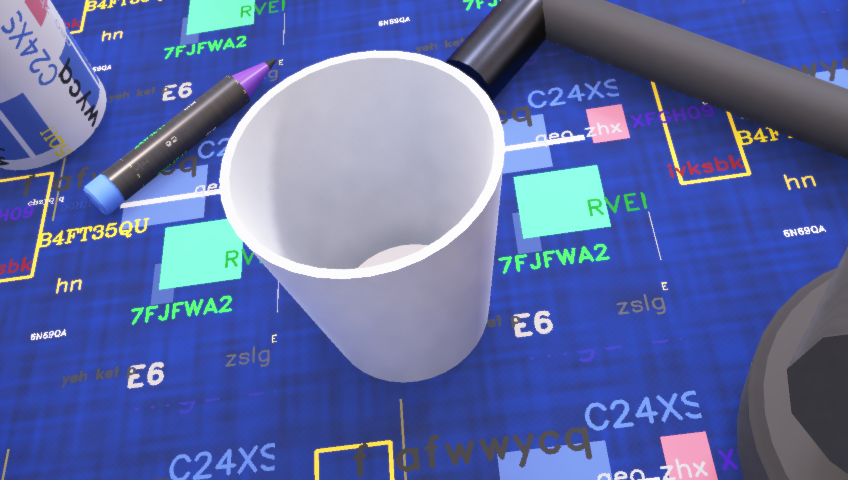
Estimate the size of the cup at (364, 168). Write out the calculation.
Physical span ~ 10.5 cm
Opposite edges: (286, 79), (488, 307)
Span in pixels = sqrt((488 - 286)**2 + (307 - 79)**2) = 305 px
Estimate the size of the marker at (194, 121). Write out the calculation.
Physical span ~ 10.6 cm
Opposite edges: (94, 202), (274, 58)
Span in pixels = sqrt((274 - 94)**2 + (202 - 58)**2) = 231 px
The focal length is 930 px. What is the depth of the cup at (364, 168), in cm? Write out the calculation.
Depth = focal length * physical span / span in pixels = 930 * 10.5 / 305 = 32.0 cm
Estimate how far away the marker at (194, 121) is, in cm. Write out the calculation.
Depth = focal length * physical span / span in pixels = 930 * 10.6 / 231 = 42.7 cm
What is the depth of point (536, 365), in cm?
33.9
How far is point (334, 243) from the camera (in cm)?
35.2
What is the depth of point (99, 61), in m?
0.466
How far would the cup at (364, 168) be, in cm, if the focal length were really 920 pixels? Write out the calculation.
Depth = focal length * physical span / span in pixels = 920 * 10.5 / 305 = 31.7 cm
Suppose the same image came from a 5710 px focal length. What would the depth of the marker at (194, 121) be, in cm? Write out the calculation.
Depth = focal length * physical span / span in pixels = 5710 * 10.6 / 231 = 262.0 cm
